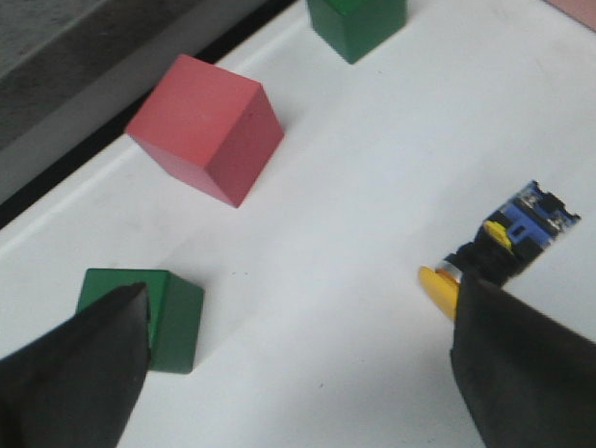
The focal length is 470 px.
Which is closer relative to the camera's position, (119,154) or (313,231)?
(313,231)

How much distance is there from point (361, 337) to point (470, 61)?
177mm

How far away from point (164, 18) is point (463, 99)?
0.18m

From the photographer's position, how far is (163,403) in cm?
25.8

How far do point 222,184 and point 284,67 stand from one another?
0.329 feet

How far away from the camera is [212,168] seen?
244 mm

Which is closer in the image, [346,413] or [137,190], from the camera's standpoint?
[346,413]

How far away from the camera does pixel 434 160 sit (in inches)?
10.67

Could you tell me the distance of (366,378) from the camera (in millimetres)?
243

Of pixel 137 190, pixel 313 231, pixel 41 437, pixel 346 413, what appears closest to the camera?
pixel 41 437

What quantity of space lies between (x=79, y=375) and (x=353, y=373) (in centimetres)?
17.9

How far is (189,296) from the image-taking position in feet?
0.84

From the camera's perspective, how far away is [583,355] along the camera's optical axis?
3.05 inches

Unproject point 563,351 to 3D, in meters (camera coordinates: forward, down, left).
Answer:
(0.079, 0.021, -0.043)

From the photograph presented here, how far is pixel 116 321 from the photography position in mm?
100

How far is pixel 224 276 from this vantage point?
0.27 metres

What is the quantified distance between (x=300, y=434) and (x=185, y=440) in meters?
0.06

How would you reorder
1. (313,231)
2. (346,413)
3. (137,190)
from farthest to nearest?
(137,190) → (313,231) → (346,413)

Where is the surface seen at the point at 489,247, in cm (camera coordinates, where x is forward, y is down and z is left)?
(22.9, 1.1, -9.2)

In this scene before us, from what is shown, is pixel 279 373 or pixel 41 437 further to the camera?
pixel 279 373

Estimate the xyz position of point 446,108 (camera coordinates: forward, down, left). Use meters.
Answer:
(0.279, -0.068, -0.088)

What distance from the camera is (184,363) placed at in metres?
0.26

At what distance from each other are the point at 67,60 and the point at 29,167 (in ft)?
0.27
